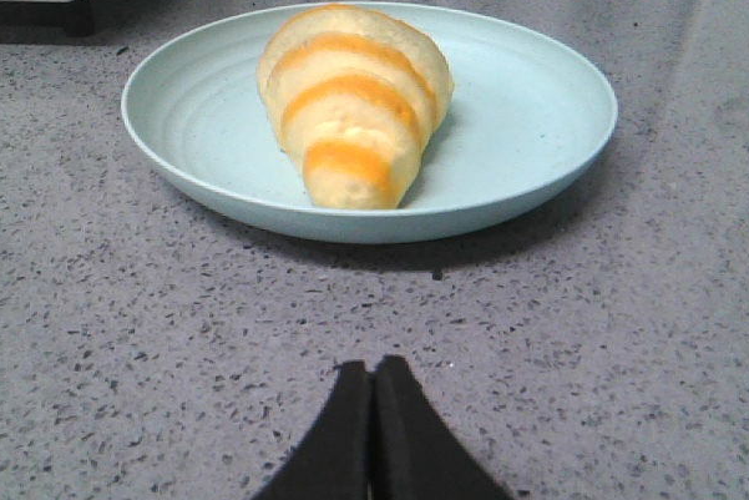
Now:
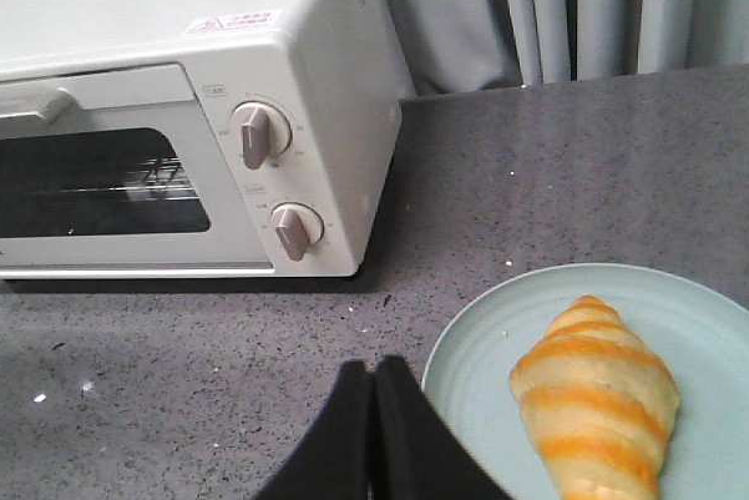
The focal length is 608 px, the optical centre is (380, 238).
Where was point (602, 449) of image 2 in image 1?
[355, 84]
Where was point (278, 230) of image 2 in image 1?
out of view
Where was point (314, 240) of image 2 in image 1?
out of view
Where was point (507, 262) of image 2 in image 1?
hidden
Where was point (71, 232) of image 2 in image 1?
out of view
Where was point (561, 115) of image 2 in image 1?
out of view
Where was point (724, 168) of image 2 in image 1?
out of view
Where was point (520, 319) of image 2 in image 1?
hidden
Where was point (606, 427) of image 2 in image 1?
[363, 69]
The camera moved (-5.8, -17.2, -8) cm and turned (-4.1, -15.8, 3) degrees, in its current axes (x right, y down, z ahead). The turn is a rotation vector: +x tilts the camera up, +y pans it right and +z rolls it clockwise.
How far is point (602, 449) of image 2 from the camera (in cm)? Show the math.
In image 1: (355, 84)
Lens distortion: small
Without the rotation = (355, 84) rotated by (4.1, 15.8, -3) degrees = (517, 29)
Parallax in y = 29 - 449 = -420 px
Pixels from centre = 29 - 238 = -209 px
Depth = (focal length · move down - pixels from centre · move ahead) / parallax = (608 · (-17.2) - (-209) · (-8)) / (-420) = (-10457.6 - 1672) / (-420) = -12129.6 / (-420) = 28.9 cm
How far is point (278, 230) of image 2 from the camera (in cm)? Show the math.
In image 1: out of view, so can't triangulate
Depth ≈ 38.9 cm
